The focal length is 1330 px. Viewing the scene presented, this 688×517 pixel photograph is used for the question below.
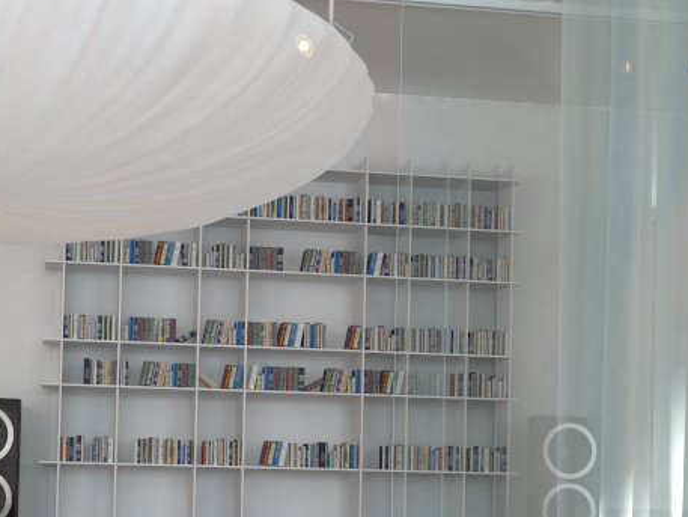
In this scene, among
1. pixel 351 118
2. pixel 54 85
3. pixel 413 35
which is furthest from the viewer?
pixel 413 35

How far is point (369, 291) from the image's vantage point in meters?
6.07

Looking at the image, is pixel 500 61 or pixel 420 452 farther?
pixel 420 452

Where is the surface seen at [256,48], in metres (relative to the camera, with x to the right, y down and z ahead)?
(-0.11, -0.26, 1.75)

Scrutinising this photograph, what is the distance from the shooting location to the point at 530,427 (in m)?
2.62

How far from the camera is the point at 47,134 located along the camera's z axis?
1.77 meters

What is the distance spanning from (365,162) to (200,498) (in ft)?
5.39

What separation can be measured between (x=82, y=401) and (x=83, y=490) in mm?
388

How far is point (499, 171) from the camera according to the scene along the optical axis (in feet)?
9.64

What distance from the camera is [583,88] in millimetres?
2484

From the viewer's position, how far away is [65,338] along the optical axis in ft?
18.2

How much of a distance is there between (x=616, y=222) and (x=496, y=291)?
25.2 inches

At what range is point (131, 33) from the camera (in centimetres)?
163

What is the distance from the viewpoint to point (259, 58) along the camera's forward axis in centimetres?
176

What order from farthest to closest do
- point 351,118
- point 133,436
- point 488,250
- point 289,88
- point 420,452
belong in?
point 133,436 > point 420,452 > point 488,250 > point 351,118 > point 289,88

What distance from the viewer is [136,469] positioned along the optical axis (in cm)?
573

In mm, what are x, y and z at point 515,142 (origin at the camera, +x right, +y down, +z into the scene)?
(354, -235, 2841)

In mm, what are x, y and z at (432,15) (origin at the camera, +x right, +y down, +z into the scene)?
(227, -619, 3581)

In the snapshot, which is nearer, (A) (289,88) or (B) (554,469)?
(A) (289,88)

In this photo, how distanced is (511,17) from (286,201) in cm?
301

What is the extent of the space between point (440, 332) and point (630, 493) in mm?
1208

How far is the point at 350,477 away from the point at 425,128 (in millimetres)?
2663

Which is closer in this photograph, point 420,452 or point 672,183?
point 672,183
